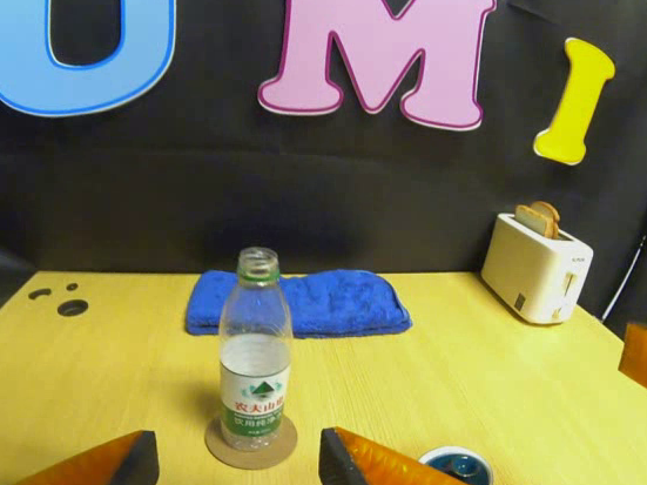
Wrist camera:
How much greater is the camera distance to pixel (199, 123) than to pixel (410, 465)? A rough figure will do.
About 37 centimetres
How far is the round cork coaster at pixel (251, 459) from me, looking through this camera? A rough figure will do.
About 31 centimetres
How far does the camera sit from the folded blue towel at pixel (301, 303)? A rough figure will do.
About 58 centimetres
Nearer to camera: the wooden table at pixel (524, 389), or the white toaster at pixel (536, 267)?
The wooden table
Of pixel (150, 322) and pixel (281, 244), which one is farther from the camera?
Pixel (281, 244)
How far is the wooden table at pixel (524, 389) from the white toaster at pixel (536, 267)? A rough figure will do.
About 26 centimetres
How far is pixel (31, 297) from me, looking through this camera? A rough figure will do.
About 51 centimetres
